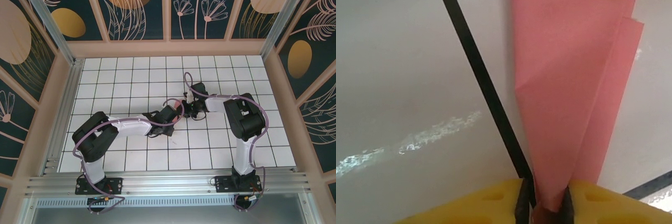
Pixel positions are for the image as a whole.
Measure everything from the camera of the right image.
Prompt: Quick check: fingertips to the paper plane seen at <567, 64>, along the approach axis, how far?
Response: 20 millimeters.

